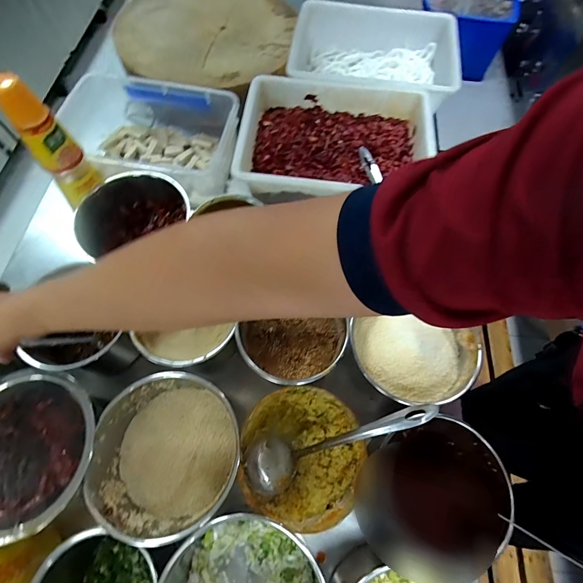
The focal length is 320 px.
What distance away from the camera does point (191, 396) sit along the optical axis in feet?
1.550

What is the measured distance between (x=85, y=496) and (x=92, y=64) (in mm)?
2363

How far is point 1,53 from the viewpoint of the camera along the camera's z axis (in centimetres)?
150.5

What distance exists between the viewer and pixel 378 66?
2.567 ft

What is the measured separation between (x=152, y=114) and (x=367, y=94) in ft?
1.467

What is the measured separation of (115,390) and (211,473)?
0.236 metres

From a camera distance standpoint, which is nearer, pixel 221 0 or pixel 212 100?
pixel 212 100

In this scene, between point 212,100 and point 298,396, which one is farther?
point 212,100

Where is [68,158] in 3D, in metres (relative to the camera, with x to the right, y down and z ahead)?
(-0.319, -0.189, 0.462)

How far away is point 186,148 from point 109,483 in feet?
1.963

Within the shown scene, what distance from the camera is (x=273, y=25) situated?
699 millimetres

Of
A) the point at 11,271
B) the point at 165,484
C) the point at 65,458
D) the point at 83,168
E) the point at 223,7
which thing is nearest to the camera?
the point at 65,458

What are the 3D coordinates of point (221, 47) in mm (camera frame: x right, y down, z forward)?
(-155, -540, 717)

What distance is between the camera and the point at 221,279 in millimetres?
229

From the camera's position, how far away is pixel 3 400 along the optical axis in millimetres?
413

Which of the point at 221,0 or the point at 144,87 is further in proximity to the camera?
the point at 221,0

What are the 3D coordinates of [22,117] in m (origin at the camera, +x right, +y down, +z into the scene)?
(-0.331, -0.214, 0.398)

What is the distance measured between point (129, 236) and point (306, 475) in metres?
0.468

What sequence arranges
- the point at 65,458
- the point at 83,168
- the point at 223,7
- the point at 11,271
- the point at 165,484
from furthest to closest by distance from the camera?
1. the point at 223,7
2. the point at 11,271
3. the point at 83,168
4. the point at 165,484
5. the point at 65,458

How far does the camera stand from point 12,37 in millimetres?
1470

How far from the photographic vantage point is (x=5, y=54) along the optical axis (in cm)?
151.2

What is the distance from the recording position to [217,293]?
0.240 meters

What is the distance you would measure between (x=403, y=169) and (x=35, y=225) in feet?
2.225
